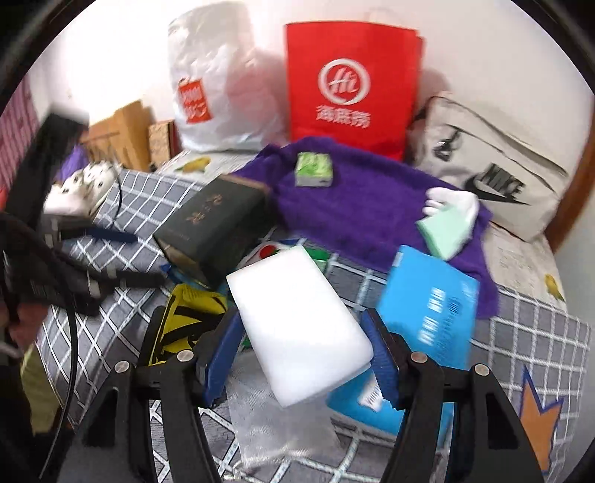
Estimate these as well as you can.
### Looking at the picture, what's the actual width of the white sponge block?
Somewhere near 1.9 inches.

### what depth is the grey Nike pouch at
Its depth is about 10.6 inches.

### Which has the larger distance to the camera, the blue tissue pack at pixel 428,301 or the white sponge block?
The blue tissue pack is farther.

